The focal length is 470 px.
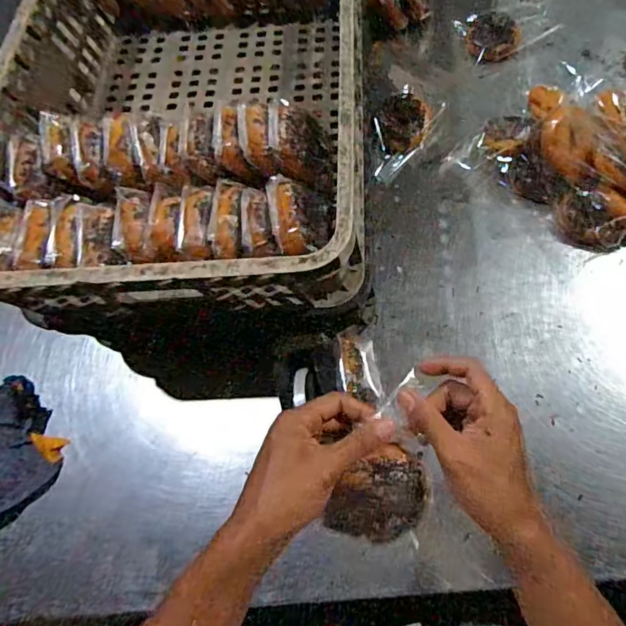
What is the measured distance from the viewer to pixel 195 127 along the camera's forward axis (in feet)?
1.80

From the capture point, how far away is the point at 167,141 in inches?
22.20

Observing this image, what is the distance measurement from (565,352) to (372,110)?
18.94 inches

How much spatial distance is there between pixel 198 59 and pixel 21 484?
0.63 meters

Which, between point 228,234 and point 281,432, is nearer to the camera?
point 281,432

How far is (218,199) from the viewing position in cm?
52.4

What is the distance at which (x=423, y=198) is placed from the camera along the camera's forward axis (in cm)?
72.0

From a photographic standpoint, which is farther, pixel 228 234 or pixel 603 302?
pixel 603 302

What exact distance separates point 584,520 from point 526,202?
1.449 ft

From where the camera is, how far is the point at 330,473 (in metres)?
0.38

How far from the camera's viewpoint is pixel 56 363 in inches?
29.99

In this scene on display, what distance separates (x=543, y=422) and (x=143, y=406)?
54.4 cm

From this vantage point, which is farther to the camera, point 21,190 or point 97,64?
point 97,64

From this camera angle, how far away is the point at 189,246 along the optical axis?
1.708ft

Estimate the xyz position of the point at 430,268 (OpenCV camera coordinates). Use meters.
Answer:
(0.178, -0.069, 0.687)

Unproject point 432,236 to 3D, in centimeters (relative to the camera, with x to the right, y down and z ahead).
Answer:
(18.6, -12.0, 69.8)

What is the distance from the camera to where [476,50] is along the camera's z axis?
0.76 meters

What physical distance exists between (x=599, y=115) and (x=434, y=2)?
16.56 inches

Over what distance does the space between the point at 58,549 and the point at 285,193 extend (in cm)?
52.4

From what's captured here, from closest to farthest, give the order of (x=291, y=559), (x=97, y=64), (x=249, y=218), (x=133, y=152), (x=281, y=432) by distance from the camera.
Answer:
(x=281, y=432)
(x=249, y=218)
(x=133, y=152)
(x=291, y=559)
(x=97, y=64)

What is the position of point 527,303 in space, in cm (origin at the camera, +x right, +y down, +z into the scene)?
(30.9, -1.3, 63.8)

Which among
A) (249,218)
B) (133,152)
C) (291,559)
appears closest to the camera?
(249,218)

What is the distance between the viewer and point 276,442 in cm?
39.0
